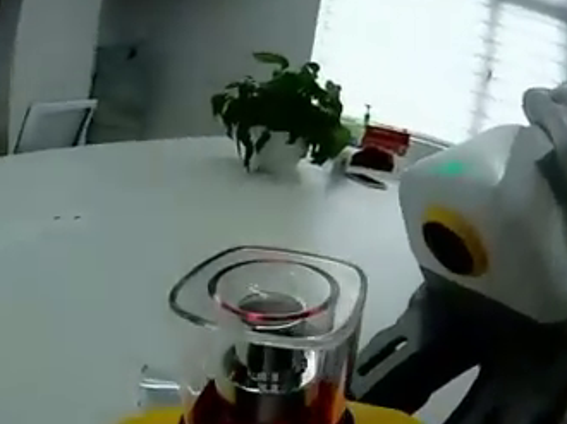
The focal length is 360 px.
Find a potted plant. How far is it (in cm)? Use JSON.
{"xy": [280, 121], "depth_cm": 87.1}
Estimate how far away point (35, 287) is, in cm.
32.0
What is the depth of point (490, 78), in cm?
179.8
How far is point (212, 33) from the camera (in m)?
2.54
